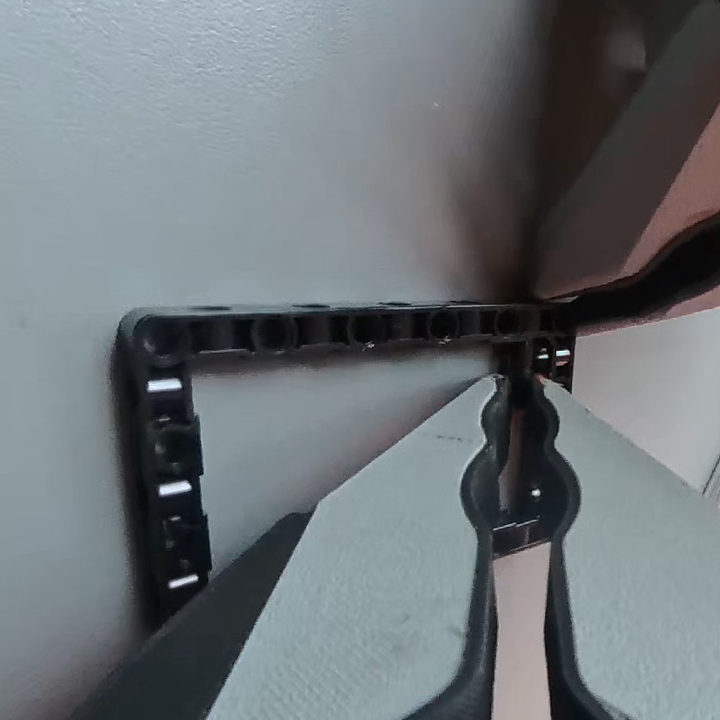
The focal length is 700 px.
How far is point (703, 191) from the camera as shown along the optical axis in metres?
0.11

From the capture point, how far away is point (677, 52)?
10.7 cm

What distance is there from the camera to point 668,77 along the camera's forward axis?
109mm

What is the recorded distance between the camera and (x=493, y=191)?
0.470 ft

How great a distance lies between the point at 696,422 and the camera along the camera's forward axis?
0.19m

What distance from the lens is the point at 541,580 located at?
0.546 ft

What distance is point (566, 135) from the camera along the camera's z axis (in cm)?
15.0

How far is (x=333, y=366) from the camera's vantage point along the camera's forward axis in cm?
13.2
